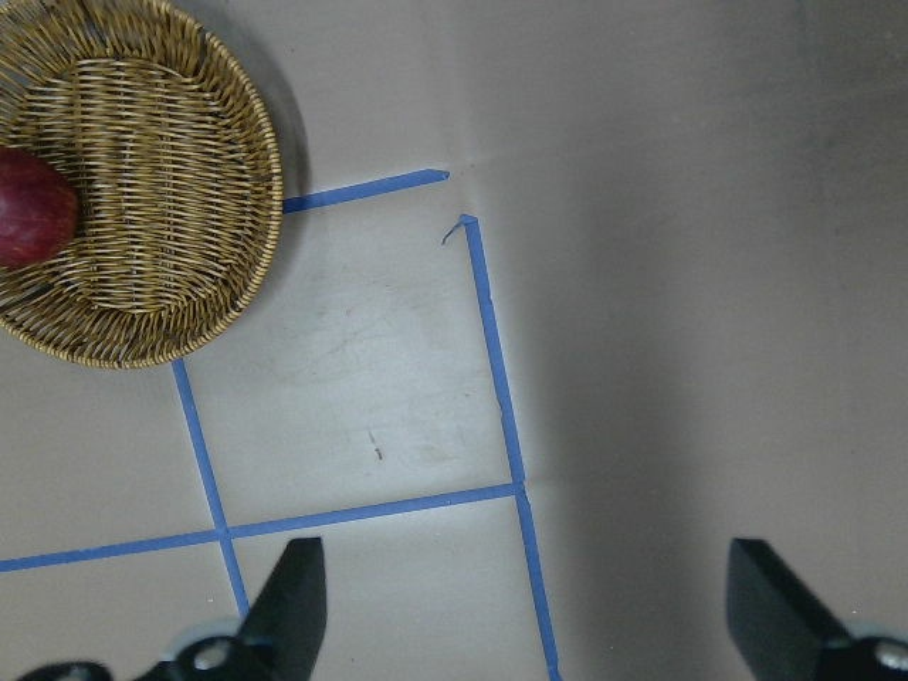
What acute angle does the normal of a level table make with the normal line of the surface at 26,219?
53 deg
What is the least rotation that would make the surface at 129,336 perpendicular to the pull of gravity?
47 deg
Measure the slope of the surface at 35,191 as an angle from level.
63 deg
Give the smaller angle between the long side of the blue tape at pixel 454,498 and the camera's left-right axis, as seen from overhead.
11 deg
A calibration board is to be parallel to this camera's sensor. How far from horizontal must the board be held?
12 deg
